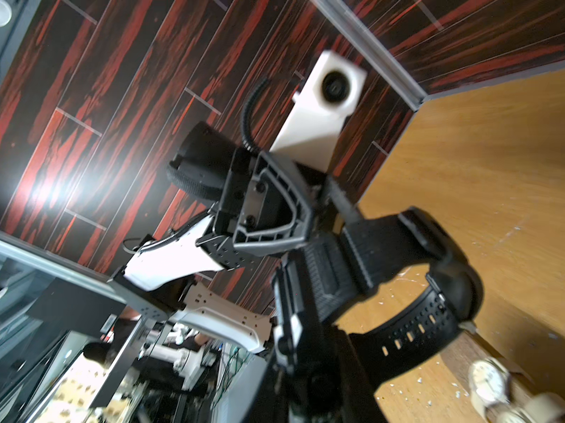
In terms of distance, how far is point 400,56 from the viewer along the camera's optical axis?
664 millimetres

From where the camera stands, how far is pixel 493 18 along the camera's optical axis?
40.8 centimetres

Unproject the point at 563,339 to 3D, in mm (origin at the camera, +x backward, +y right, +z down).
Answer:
(-232, 309, 132)

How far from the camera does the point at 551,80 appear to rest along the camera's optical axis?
0.376 meters

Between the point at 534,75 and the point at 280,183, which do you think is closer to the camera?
the point at 280,183

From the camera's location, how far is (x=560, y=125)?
33.1cm

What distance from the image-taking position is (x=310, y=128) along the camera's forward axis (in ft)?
0.552

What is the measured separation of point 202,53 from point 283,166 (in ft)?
2.256

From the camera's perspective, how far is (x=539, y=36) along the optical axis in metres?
0.379

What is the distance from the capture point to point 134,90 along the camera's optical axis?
0.684m

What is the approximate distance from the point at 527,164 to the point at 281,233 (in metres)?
0.461

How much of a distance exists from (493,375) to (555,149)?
340mm

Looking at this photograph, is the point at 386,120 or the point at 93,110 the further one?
the point at 386,120

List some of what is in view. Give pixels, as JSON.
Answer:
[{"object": "black perforated strap", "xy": [420, 326]}]

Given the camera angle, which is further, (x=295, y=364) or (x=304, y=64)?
(x=304, y=64)

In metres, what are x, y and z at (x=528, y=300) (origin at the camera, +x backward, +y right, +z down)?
(-0.273, 0.313, 0.106)

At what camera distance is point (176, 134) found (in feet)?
2.365

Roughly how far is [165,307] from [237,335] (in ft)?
0.486
